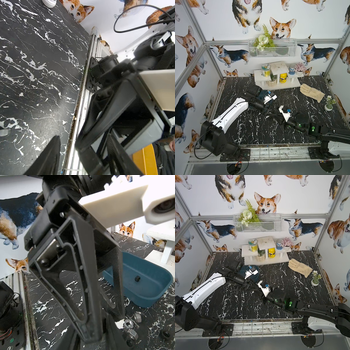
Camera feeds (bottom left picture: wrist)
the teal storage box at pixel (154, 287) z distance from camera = 361 millimeters.
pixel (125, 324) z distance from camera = 275 millimeters.
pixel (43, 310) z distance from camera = 371 millimeters.
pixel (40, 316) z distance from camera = 355 millimeters.
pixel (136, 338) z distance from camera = 242 millimeters.
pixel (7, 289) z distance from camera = 307 millimeters.
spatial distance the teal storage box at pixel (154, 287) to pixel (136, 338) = 200 millimeters.
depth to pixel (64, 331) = 301 millimeters.
